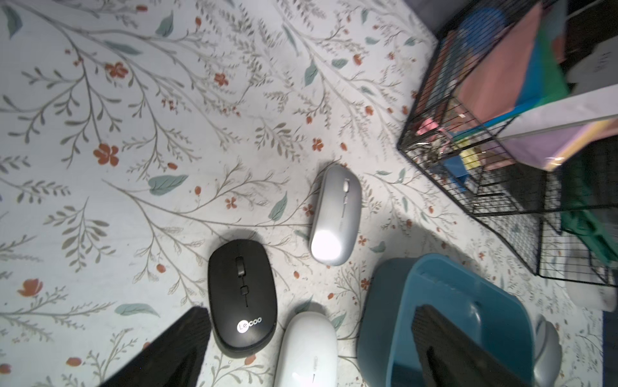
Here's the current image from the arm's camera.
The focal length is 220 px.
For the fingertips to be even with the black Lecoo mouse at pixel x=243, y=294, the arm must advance 0.070 metres.
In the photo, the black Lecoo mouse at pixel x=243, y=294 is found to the left of the gripper.
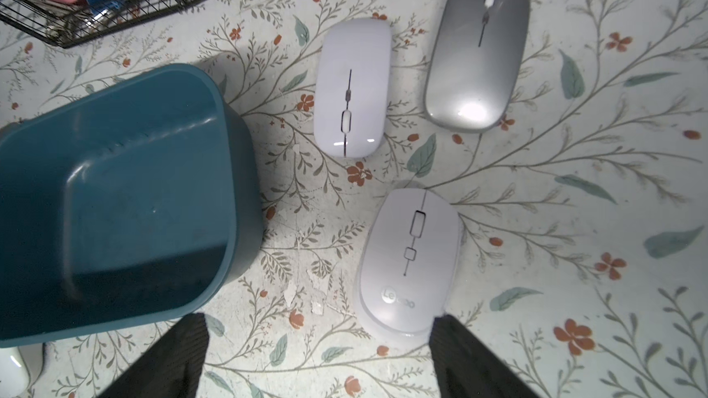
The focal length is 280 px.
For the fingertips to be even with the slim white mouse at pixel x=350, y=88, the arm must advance 0.154 metres.
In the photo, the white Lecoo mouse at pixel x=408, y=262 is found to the right of the gripper.
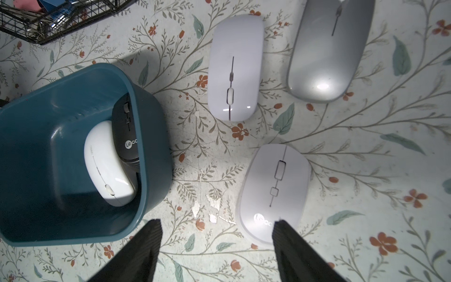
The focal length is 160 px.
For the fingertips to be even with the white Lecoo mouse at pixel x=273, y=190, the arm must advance 0.049 metres.
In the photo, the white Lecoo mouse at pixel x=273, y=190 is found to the right of the gripper.
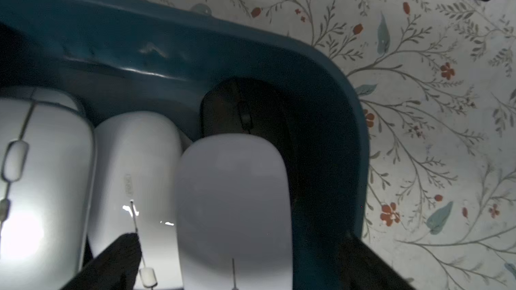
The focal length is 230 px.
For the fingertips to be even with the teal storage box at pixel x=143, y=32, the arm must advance 0.056 metres.
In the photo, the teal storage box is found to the left of the gripper.
